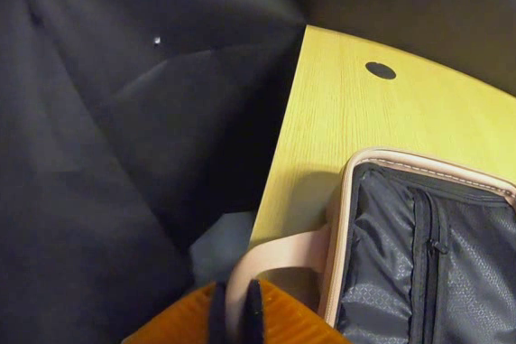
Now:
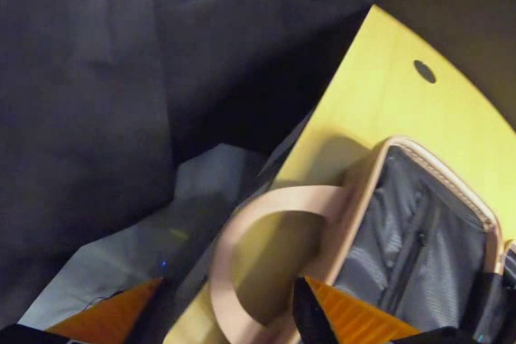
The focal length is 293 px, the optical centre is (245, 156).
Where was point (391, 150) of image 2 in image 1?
moved
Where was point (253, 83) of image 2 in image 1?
[227, 144]
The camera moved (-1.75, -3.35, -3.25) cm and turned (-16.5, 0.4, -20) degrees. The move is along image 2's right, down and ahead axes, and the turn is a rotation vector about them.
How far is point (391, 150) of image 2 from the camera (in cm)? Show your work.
In image 1: it moved, so can't triangulate
Depth ≈ 21.9 cm
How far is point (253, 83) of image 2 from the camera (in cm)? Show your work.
In image 1: (227, 144)
Lens distortion: too large to triangulate
Depth ≈ 63.1 cm
